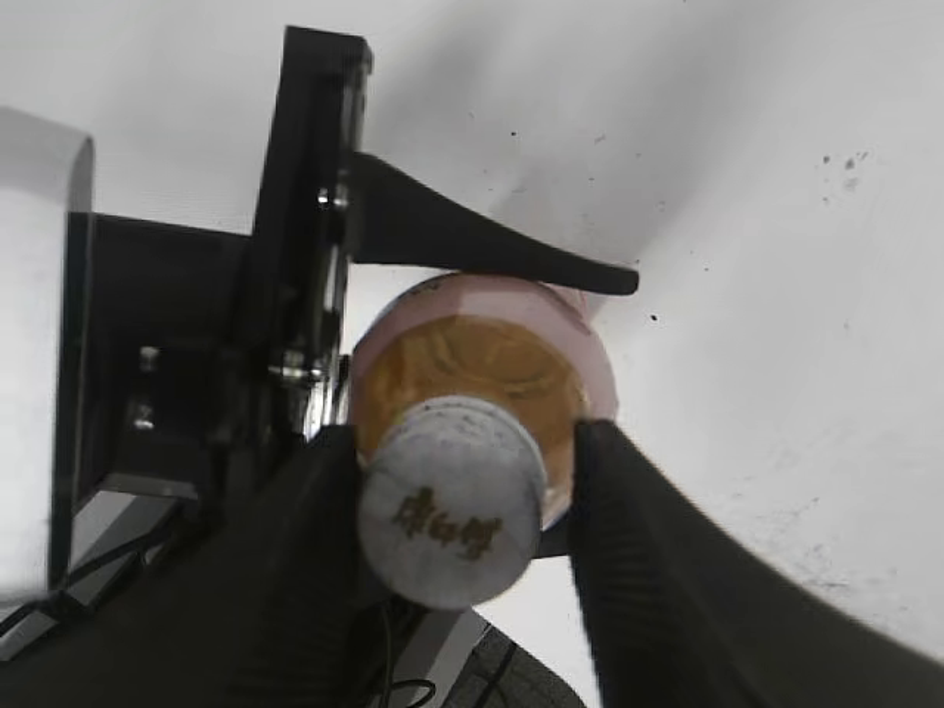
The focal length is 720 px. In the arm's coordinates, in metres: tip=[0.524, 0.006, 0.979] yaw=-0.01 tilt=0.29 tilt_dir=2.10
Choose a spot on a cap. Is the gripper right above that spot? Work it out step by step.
Cap: pixel (457, 478)
Where the gripper would land: (468, 478)
Gap right in the picture ≈ 0.000 m
Gap up in the picture ≈ 0.005 m
Picture right, in the arm's axes = (cos(yaw), sin(yaw)) = (cos(-0.01), sin(-0.01)) = (1.000, -0.010)
Picture up, in the arm's axes = (-sin(yaw), cos(yaw)) = (0.010, 1.000)
Move = gap right × picture right + gap up × picture up = 0.000 × (1.000, -0.010) + 0.005 × (0.010, 1.000) = (0.000, 0.005) m
Target = tip + move = (0.524, 0.006) + (0.000, 0.005) = (0.524, 0.011) m
Length of the move = √(0.000² + 0.005²) = 0.005 m
Lined up (within 0.02 m)? 0.005 < 0.02, so yes
